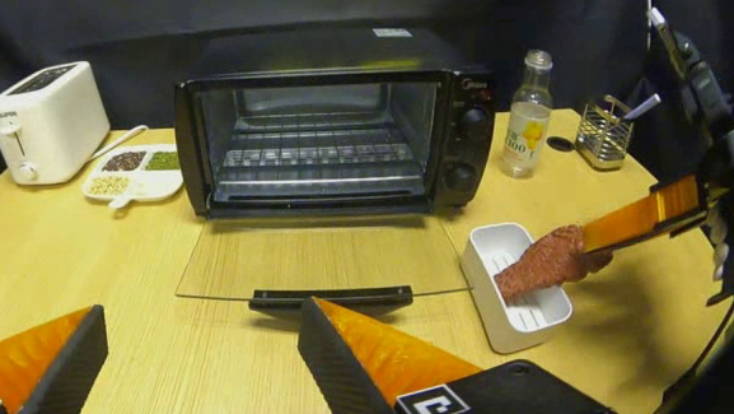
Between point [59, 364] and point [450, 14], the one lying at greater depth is point [450, 14].
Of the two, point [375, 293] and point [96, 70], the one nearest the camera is point [375, 293].
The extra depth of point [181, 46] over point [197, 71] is 24 centimeters.
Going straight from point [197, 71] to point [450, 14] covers 55 centimeters.
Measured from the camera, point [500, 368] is 10 centimeters away.
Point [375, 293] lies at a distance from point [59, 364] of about 27 centimeters.
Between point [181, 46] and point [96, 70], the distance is 18 centimeters.
